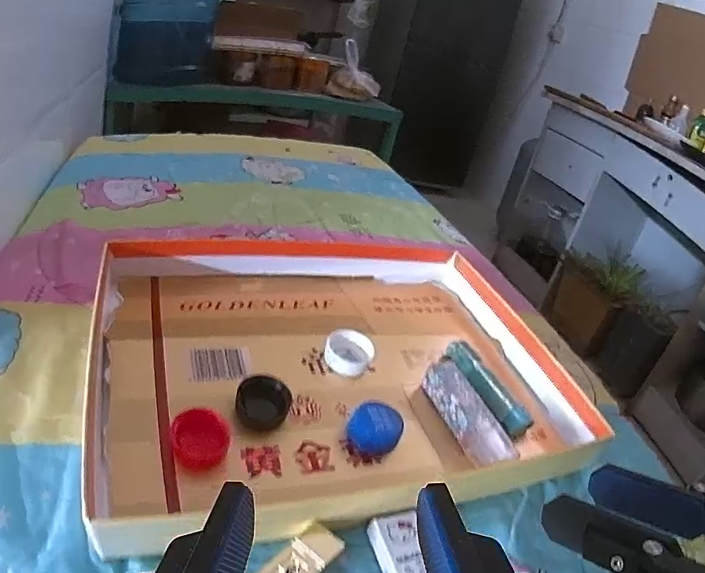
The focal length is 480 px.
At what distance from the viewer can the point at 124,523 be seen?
0.147 meters

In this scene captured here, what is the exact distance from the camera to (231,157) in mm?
647

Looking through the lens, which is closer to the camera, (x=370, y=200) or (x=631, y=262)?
(x=370, y=200)

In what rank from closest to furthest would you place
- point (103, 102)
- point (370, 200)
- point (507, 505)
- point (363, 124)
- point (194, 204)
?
point (507, 505)
point (194, 204)
point (370, 200)
point (103, 102)
point (363, 124)

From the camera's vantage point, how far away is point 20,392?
0.220 m

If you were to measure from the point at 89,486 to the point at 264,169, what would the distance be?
52.4 centimetres

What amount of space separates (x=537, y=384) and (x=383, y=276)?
161mm

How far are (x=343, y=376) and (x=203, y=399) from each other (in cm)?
8.9

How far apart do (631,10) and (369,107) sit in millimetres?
1514

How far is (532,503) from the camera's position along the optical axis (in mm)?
243

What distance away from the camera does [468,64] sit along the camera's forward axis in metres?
2.257

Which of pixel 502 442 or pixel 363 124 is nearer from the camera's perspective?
pixel 502 442

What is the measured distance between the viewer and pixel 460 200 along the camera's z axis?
2.585 m

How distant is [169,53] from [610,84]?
183.6 cm

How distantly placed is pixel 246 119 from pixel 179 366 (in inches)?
73.17

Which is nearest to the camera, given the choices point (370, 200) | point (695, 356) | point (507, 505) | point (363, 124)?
point (507, 505)

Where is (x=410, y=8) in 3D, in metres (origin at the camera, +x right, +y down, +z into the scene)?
(0.280, -1.354, 2.013)

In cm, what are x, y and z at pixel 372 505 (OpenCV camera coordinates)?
(0.9, 9.6, 19.7)

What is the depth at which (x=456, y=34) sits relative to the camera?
2.137 m

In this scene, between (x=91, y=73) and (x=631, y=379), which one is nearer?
(x=91, y=73)

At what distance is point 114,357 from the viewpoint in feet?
0.825

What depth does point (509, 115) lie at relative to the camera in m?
2.427

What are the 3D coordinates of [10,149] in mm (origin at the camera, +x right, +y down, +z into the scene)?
(-320, -147, 359)
